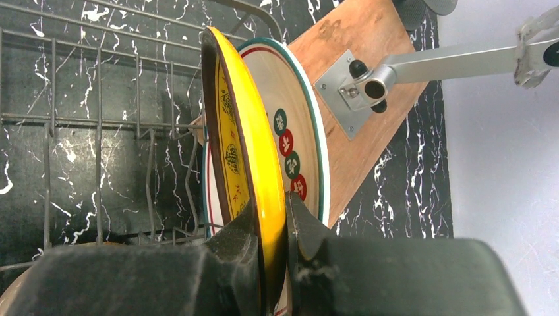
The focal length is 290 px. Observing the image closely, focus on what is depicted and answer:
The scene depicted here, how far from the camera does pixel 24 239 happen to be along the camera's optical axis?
22.2 centimetres

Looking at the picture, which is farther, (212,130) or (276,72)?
(212,130)

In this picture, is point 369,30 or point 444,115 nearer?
point 369,30

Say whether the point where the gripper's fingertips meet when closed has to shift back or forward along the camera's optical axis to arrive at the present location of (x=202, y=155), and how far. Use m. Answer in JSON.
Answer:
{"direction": "forward", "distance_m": 0.131}

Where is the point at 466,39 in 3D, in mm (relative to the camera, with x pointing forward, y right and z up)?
(610, 402, 263)

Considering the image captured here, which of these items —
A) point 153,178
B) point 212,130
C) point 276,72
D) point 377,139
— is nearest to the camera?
point 276,72

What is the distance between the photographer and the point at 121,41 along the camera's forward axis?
271 mm

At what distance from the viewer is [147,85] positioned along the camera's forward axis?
28.2 centimetres

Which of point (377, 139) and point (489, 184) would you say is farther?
point (489, 184)

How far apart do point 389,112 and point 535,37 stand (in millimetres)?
224

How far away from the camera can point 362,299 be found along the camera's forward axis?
3.1 centimetres

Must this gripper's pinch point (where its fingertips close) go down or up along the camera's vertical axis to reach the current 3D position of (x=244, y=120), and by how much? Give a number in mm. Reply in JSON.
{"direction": "up", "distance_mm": 34}

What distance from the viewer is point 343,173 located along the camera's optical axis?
0.409 metres

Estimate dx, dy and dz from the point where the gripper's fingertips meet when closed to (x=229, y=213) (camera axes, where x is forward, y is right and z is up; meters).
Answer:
(0.062, -0.036, -0.020)

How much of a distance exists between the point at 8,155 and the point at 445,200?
68.2cm

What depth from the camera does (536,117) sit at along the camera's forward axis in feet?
1.667

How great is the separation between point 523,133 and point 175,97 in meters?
0.604

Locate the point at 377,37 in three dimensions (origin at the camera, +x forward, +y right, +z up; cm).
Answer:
(47.7, 16.3, 20.7)

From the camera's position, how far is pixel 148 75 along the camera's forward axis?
0.283 metres

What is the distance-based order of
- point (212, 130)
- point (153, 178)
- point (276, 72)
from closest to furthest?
1. point (276, 72)
2. point (212, 130)
3. point (153, 178)

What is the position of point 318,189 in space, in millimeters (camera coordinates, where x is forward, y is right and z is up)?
(148, 20, -15)

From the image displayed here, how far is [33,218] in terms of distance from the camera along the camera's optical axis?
8.88 inches

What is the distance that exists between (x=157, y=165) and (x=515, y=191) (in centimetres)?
62.1

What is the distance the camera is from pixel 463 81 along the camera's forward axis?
0.606 metres

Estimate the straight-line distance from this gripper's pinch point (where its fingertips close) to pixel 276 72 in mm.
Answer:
80

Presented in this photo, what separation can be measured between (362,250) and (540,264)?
2.227 ft

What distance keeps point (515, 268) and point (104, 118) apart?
0.707 m
